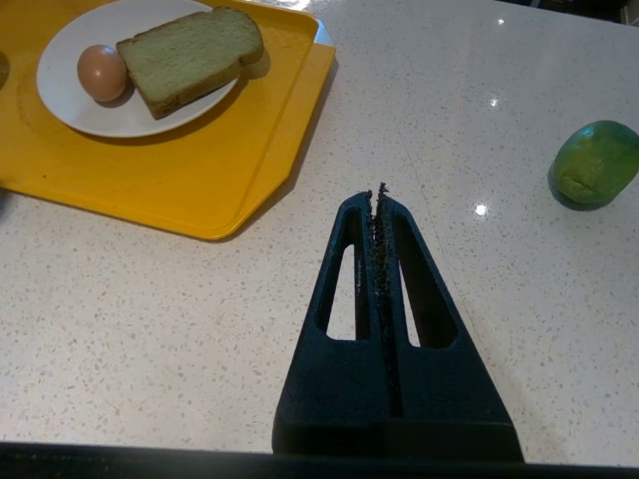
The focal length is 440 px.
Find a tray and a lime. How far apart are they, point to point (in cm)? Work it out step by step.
Tray: pixel (161, 183), depth ≈ 37.8 cm
Lime: pixel (599, 161), depth ≈ 33.6 cm
Offset in the image plane ≈ 35.1 cm
Depth offset = 37.8 - 33.6 = 4.2 cm
Total distance = sqrt(offset in the image plane^2 + depth offset^2) = sqrt(35.1^2 + 4.2^2) = 35.4 cm
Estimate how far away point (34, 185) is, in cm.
37.8
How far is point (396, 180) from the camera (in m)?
0.39
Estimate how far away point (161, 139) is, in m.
0.40
